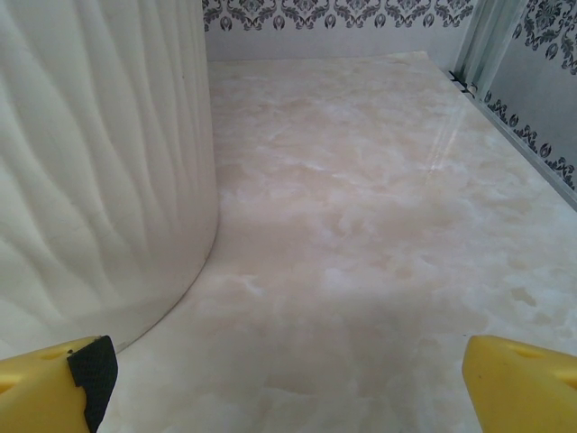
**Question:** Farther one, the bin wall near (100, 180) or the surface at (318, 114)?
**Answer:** The surface at (318, 114)

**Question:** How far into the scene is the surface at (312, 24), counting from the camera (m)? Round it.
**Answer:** Approx. 0.41 m

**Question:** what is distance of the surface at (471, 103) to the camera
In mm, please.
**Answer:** Approx. 367 mm

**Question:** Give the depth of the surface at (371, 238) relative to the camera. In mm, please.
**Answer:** Approx. 234 mm

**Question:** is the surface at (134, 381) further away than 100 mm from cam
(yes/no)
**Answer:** Yes

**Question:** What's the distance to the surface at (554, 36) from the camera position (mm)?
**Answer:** Approx. 352 mm

